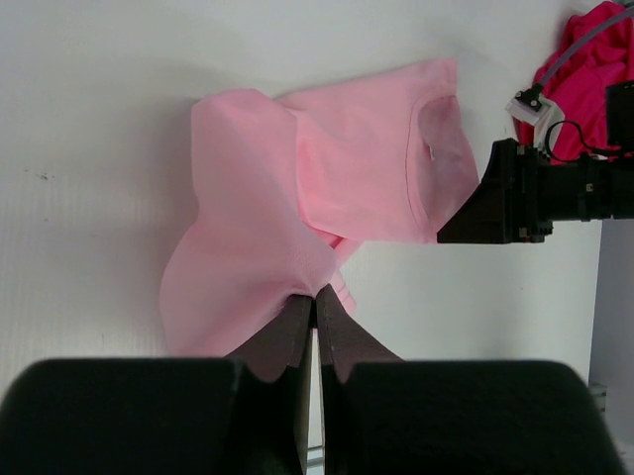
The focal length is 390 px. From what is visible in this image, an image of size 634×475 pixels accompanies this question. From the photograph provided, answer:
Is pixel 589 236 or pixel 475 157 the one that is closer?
pixel 475 157

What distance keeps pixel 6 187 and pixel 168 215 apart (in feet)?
0.386

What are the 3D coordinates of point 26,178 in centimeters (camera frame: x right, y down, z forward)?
(-22.6, -5.0, 29.6)

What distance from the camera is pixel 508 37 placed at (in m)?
0.556

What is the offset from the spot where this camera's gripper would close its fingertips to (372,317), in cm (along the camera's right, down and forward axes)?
(6.5, 7.0, 31.2)

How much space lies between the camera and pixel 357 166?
419 millimetres

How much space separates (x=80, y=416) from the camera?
3.0 centimetres

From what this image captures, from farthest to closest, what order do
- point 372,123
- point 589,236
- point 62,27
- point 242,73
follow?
point 589,236
point 372,123
point 242,73
point 62,27

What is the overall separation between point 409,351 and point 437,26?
41.4cm

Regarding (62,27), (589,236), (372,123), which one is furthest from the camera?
(589,236)

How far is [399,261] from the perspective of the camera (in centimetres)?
47.6

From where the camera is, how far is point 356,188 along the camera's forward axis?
418 millimetres

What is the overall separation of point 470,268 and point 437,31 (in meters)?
0.314

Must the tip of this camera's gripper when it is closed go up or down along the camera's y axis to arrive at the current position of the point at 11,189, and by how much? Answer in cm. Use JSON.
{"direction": "up", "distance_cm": 5.8}

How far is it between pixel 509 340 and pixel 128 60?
0.605 meters

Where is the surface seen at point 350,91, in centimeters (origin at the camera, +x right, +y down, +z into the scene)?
(3.4, -16.8, 42.7)

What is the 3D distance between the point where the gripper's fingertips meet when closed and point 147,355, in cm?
26.0

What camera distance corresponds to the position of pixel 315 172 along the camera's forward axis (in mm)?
391

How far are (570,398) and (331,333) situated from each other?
0.211 ft

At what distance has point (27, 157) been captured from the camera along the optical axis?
296mm

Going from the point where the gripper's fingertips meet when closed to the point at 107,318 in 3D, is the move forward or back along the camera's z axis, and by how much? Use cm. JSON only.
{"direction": "forward", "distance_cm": 17.8}

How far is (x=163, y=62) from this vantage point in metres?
0.337

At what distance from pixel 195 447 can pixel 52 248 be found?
0.344 metres

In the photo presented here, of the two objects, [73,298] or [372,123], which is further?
[372,123]

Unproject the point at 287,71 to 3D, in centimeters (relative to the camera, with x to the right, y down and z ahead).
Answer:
(-3.2, -17.4, 39.3)

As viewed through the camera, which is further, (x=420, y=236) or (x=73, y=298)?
(x=420, y=236)

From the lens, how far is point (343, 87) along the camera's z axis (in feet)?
1.386
